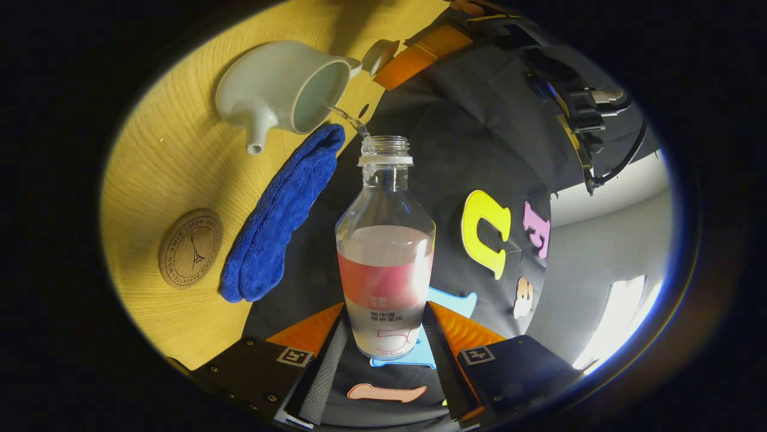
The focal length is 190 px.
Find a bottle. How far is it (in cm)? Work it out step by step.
Location: (384, 227)
Opposite edges: (337, 248), (433, 248)
Size in pixels = 433 − 337 = 96 px
True size ≈ 4.9 cm
Depth = focal length × true size ÷ size in pixels = 190 × 4.9 ÷ 96 = 9.7 cm
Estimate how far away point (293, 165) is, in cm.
26.4
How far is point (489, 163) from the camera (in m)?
0.672
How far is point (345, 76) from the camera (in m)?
0.104
